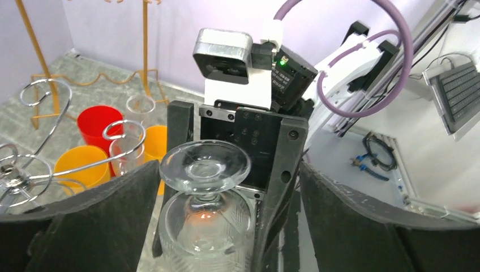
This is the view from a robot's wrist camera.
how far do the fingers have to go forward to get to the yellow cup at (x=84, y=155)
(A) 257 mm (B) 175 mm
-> (B) 175 mm
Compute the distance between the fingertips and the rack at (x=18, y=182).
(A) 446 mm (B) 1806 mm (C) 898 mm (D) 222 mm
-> (D) 222 mm
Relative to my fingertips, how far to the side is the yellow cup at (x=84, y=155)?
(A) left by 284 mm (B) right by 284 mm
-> (A) left by 284 mm
